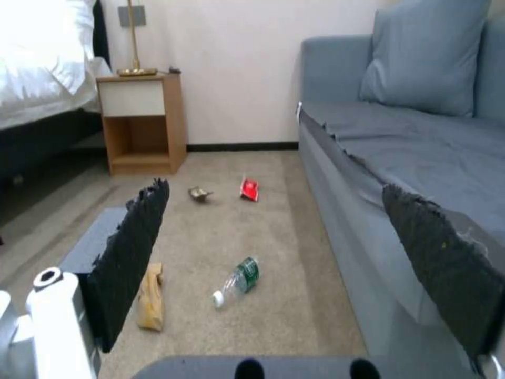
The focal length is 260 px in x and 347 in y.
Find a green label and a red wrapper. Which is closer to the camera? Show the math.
Green label: pixel (250, 269), depth ≈ 78.9 cm
Red wrapper: pixel (250, 187), depth ≈ 132.2 cm
Compare the depths: 78.9 < 132.2
Answer: green label
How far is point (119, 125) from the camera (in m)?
1.658
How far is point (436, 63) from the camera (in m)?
1.110
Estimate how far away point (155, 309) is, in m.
0.687
